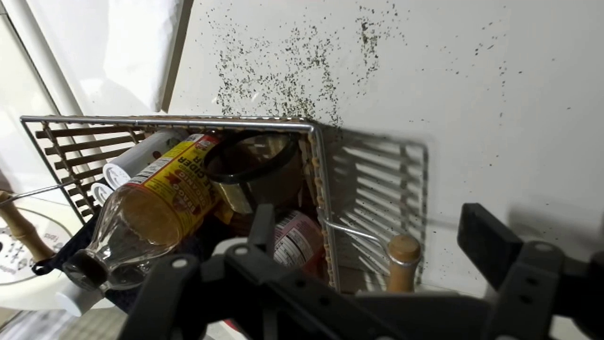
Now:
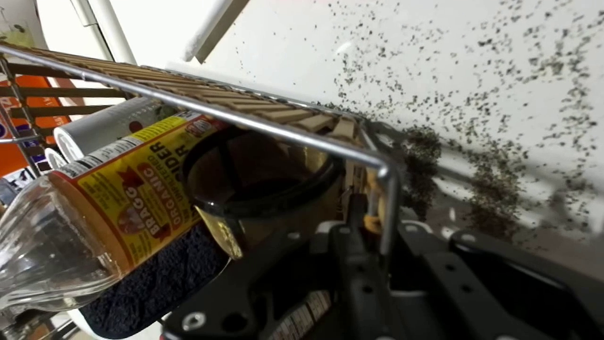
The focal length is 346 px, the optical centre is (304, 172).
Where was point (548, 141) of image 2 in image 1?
[321, 97]
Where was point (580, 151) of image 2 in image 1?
[333, 101]
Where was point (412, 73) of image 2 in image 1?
[258, 64]
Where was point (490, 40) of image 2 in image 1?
[290, 49]
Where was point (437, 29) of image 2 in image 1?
[267, 42]
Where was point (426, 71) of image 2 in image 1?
[265, 63]
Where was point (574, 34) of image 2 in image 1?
[320, 48]
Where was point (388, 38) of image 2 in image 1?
[244, 44]
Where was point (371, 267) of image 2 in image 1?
on the gripper
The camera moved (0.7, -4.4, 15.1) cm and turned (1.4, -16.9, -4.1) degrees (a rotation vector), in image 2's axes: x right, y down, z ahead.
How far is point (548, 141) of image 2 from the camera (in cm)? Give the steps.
Same point in image 1: (321, 97)
Lens distortion: small
Without the rotation = (321, 97) rotated by (-1.4, 16.9, 4.1) degrees = (433, 107)
Parallax in x = 433 - 548 = -115 px
Pixels from centre = 433 - 304 = 129 px
Depth = (focal length · move right - pixels from centre · move ahead) / parallax = (346 · 0.7 - 129 · 15.1) / (-115) = (242.2 - 1947.9) / (-115) = -1705.7 / (-115) = 14.8 cm
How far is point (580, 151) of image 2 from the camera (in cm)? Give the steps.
Same point in image 1: (333, 101)
Lens distortion: small
Without the rotation = (333, 101) rotated by (-1.4, 16.9, 4.1) degrees = (446, 111)
Parallax in x = 446 - 580 = -134 px
Pixels from centre = 446 - 304 = 142 px
Depth = (focal length · move right - pixels from centre · move ahead) / parallax = (346 · 0.7 - 142 · 15.1) / (-134) = (242.2 - 2144.2) / (-134) = -1902 / (-134) = 14.2 cm
